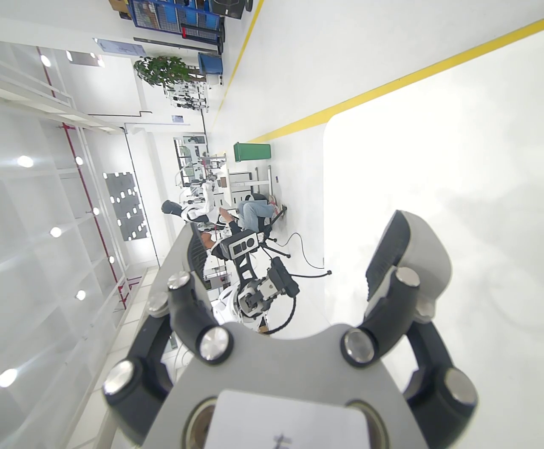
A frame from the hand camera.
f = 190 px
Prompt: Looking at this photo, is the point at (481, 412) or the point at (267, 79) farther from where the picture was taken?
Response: the point at (267, 79)

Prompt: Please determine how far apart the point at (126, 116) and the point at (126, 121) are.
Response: 0.15m

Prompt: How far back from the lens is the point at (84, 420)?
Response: 3.99m

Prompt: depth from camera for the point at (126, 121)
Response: 5.71m

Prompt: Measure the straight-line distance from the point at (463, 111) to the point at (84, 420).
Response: 7.56m

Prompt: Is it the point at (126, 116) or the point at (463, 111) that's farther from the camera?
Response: the point at (126, 116)

